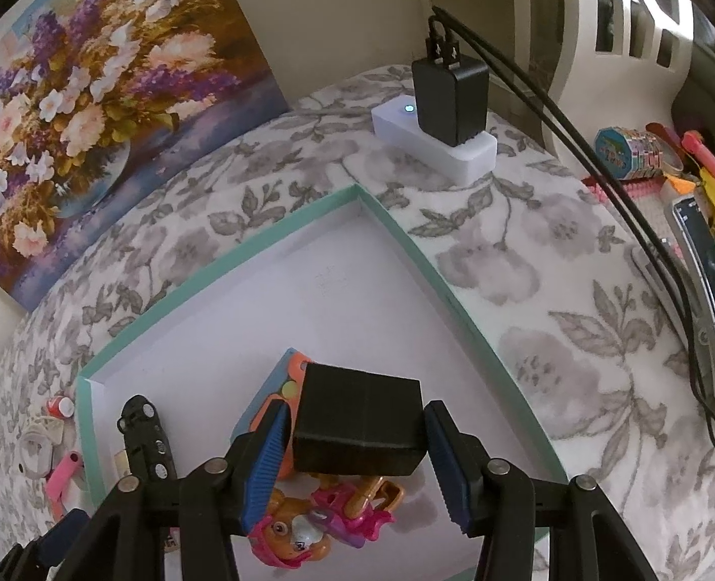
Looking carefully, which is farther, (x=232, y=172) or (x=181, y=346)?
(x=232, y=172)

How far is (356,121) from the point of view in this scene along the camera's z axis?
1.002 feet

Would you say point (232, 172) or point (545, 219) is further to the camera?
point (232, 172)

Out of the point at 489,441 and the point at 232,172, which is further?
the point at 232,172

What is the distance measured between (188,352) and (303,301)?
9.7 centimetres

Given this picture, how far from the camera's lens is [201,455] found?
165 millimetres

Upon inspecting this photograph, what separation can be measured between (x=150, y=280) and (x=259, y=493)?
27.0 centimetres

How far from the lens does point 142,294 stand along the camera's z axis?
25.5cm

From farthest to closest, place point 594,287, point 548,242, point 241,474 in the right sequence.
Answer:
point 548,242
point 594,287
point 241,474

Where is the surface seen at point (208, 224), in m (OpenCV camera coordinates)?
(-0.144, -0.067, 0.274)

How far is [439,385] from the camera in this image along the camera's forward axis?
16.0 centimetres

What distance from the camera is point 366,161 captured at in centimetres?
26.4

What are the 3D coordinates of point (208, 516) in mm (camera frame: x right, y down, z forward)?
(-35, 51, 52)

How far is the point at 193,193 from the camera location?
31.2 cm

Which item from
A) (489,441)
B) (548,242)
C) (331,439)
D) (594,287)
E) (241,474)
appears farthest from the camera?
(548,242)

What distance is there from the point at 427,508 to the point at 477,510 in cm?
9.1

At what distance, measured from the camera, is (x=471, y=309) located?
0.180m

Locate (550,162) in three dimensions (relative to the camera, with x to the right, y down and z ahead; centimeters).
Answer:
(17.6, -12.3, 23.0)

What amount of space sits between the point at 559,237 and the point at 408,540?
22.0cm

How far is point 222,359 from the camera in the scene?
0.195m

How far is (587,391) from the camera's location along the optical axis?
0.457 ft

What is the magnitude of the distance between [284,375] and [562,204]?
241 millimetres

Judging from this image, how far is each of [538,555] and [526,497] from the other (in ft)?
0.383
